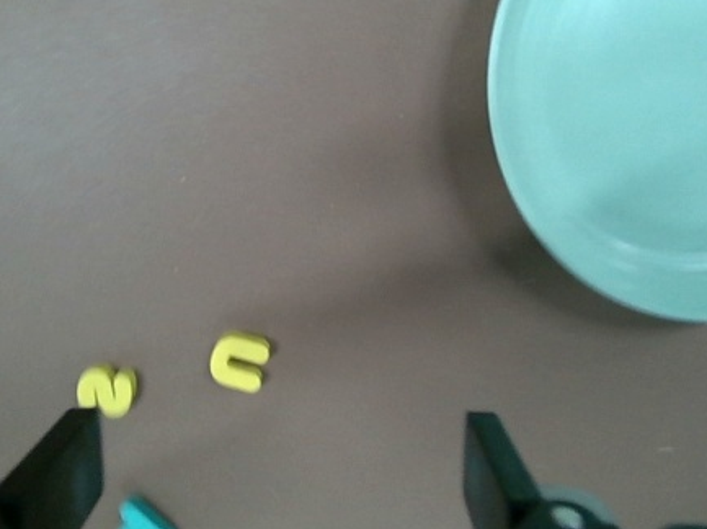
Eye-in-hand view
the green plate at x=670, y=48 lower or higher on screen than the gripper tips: higher
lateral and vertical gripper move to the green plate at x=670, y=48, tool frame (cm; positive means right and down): (15.3, -11.0)
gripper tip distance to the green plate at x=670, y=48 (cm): 21.7
